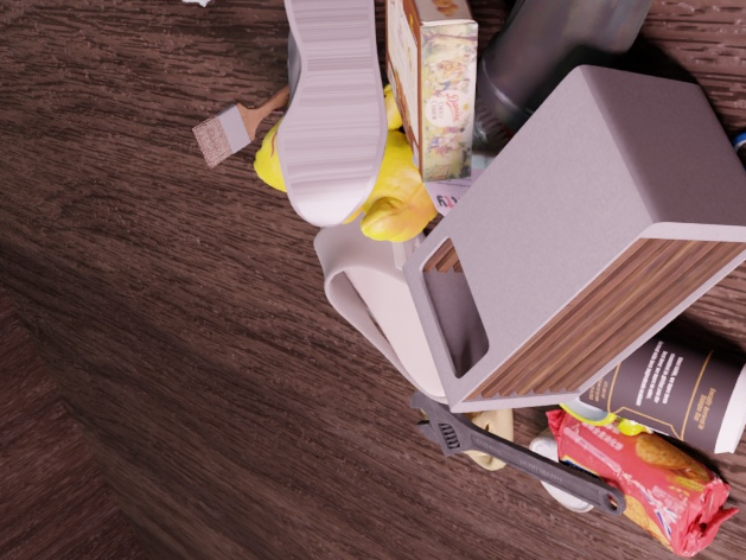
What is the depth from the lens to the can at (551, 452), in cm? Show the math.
Opposite edges: (538, 434), (583, 513)
Actual span across the line of sight ~ 8.6 cm
Span in the image = sqrt((583 - 538)**2 + (513 - 434)**2) = 91 px
Focal length ~ 1090 px
Depth = focal length * actual span / span in the image = 1090 * 8.6 / 91 = 103.0 cm
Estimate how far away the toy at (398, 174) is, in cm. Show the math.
Opposite edges: (254, 170), (401, 116)
Actual span across the line of sight ~ 14.2 cm
Span in the image = sqrt((401 - 254)**2 + (170 - 116)**2) = 157 px
Depth = focal length * actual span / span in the image = 1090 * 14.2 / 157 = 98.6 cm
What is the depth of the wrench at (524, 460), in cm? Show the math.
Opposite edges: (411, 405), (625, 507)
Actual span across the line of sight ~ 21.4 cm
Span in the image = sqrt((625 - 411)**2 + (507 - 405)**2) = 237 px
Depth = focal length * actual span / span in the image = 1090 * 21.4 / 237 = 98.4 cm
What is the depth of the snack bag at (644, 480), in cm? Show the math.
Opposite edges: (549, 411), (713, 540)
Actual span across the line of sight ~ 17.9 cm
Span in the image = sqrt((713 - 549)**2 + (540 - 411)**2) = 209 px
Depth = focal length * actual span / span in the image = 1090 * 17.9 / 209 = 93.4 cm
